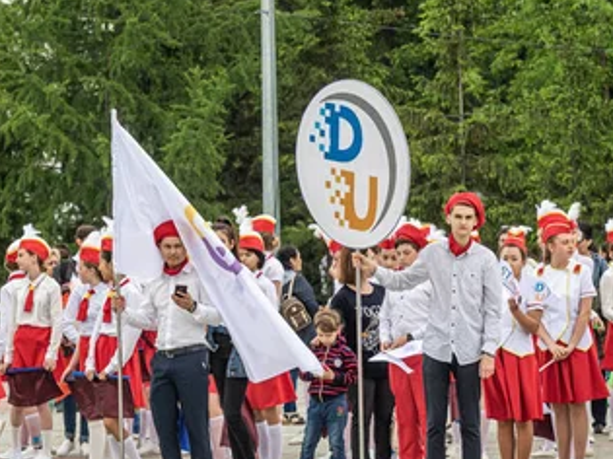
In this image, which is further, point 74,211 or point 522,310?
point 74,211

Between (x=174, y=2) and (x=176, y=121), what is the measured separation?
1907mm

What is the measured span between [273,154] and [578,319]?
15.5 meters

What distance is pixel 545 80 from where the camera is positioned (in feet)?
134

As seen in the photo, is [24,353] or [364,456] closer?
[364,456]

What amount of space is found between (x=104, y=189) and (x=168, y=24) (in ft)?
9.41

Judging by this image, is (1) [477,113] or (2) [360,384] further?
(1) [477,113]

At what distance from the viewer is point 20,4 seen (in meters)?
38.2

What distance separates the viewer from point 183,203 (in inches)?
625

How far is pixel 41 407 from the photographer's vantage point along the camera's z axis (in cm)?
2123

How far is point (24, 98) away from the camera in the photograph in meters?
37.6

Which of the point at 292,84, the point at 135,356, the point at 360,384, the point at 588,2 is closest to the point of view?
the point at 360,384

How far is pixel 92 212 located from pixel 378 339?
21701mm

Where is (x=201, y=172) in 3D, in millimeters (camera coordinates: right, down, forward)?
(-1657, -905, 37282)

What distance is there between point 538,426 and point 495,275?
390 centimetres

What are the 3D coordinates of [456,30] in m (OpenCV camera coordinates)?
(2.78, -3.70, 43.76)

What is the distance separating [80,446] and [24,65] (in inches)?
648

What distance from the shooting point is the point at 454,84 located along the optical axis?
147 feet

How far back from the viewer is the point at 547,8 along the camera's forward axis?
4037 cm

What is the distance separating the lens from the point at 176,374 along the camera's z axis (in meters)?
15.8

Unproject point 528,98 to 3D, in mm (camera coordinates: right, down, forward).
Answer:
(3837, -2272, 40802)

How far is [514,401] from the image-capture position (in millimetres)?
16351

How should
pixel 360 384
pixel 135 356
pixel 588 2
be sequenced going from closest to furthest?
pixel 360 384 < pixel 135 356 < pixel 588 2
